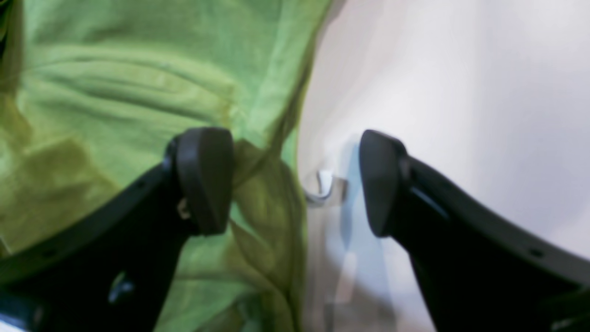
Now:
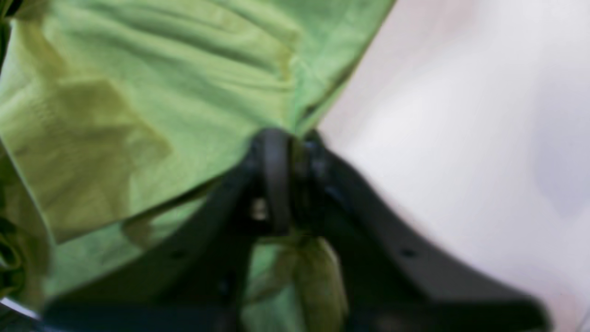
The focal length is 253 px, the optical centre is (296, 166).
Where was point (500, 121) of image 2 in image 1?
[446, 148]
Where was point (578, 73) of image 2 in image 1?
[520, 94]
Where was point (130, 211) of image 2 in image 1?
hidden
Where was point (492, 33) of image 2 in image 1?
[426, 65]
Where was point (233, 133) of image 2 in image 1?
hidden
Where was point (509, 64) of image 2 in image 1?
[447, 92]
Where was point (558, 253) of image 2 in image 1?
hidden
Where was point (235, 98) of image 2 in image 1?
hidden
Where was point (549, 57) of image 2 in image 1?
[487, 82]
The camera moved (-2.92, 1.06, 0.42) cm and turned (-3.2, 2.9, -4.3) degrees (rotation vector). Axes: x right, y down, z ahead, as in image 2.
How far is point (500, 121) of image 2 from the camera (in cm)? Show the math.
In image 1: (446, 148)
Lens distortion: small
Corrected for the turn = (446, 148) rotated by (3.2, -2.9, 4.3) degrees = (431, 145)
Disparity in x = 431 - 500 = -69 px
Pixels from centre = 431 - 296 = 135 px
Depth = (focal length * move right - pixels from centre * move ahead) / disparity = (253 * (-2.92) - 135 * 0.42) / (-69) = (-738.76 - 56.7) / (-69) = -795.46 / (-69) = 11.5 cm
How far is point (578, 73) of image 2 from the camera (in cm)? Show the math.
In image 1: (520, 94)
Lens distortion: too large to triangulate
Estimated depth ~ 10.8 cm
